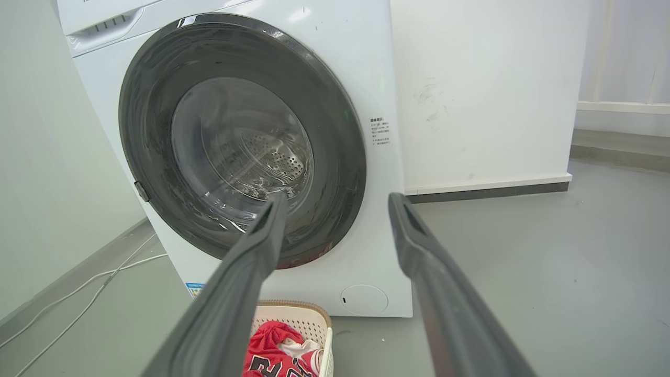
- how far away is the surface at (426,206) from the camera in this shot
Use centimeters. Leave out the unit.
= 110.9
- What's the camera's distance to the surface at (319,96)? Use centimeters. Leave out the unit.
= 38.7
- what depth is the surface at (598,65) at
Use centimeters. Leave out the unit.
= 116.3
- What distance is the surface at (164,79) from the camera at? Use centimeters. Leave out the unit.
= 44.3
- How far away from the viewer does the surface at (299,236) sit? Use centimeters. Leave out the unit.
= 51.0
